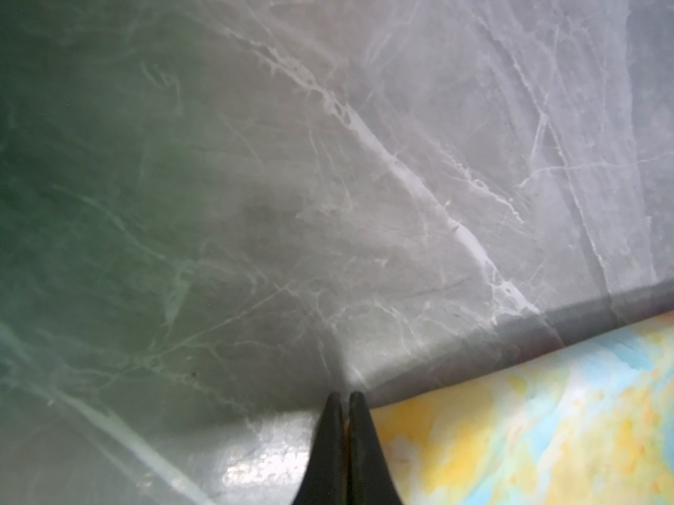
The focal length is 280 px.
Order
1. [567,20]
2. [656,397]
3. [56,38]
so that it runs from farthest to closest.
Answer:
[656,397], [567,20], [56,38]

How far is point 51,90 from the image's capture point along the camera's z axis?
0.080 metres

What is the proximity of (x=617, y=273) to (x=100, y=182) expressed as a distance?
0.205 m

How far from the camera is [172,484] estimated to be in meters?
0.095

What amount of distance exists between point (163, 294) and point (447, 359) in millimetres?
104

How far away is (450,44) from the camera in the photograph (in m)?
0.101

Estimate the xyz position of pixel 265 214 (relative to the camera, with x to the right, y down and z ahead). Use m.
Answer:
(-0.023, -0.012, 0.094)

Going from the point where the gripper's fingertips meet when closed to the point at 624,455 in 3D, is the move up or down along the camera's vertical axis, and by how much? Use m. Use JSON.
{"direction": "down", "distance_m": 0.042}

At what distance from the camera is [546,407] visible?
11.5cm

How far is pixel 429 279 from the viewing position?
0.353 ft

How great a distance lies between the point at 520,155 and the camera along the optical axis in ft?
0.365

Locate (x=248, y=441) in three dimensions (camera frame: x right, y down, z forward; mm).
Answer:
(-30, 61, 99)

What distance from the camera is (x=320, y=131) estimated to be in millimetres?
95

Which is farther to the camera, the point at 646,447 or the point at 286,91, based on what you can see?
the point at 646,447

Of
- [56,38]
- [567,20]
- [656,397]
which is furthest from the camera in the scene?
[656,397]

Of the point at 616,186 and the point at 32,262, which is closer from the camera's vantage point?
the point at 32,262

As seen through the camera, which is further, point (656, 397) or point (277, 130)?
point (656, 397)

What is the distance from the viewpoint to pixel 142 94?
8.4cm

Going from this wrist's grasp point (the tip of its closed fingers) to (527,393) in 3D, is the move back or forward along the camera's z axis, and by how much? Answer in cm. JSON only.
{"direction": "forward", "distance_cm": 1.8}

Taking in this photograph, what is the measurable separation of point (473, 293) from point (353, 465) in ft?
0.247

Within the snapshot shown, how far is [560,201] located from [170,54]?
15.3 cm

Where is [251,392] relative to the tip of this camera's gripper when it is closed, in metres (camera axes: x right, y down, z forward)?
(-0.031, -0.005, 0.003)

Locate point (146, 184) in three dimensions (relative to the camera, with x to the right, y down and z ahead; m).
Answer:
(-0.057, -0.019, 0.086)

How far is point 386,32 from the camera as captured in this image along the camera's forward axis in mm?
96

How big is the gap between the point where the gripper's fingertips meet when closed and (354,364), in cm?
1.5

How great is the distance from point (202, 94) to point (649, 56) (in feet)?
0.618
